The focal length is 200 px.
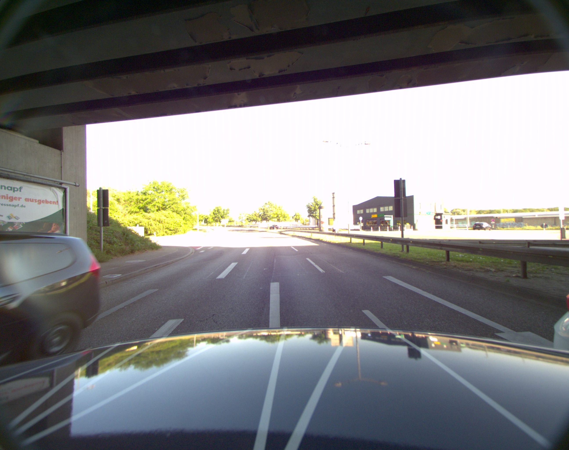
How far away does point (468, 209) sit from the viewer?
57.4 m

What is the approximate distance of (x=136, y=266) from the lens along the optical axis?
28.3 feet

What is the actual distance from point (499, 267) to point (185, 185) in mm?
66628

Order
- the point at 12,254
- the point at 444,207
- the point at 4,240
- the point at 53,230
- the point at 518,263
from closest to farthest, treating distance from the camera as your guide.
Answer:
the point at 12,254 → the point at 518,263 → the point at 4,240 → the point at 53,230 → the point at 444,207

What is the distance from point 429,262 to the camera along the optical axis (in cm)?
712

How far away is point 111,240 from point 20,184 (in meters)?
5.37

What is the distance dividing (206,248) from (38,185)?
11.0m

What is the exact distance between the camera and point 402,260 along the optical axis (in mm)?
7711

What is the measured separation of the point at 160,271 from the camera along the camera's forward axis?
27.8 feet

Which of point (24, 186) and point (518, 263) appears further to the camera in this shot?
point (24, 186)

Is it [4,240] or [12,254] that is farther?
[4,240]

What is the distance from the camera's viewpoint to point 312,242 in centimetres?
1982

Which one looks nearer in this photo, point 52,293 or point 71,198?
point 52,293

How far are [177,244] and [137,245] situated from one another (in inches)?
370

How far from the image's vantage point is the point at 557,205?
13.3 metres

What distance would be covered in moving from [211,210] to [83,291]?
65282mm

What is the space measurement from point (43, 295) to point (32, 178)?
7.57 metres

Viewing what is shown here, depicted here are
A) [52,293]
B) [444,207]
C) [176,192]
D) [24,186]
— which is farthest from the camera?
[176,192]

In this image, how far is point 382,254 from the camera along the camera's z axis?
9.37 meters

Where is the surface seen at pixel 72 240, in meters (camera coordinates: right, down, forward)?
(-8.43, 0.52, 7.92)

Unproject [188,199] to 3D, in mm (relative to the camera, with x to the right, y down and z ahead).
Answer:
(-28415, -8091, 58546)

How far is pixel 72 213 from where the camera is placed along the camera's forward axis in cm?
788

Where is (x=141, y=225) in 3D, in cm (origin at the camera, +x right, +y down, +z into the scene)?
(-3045, -32, 4223)
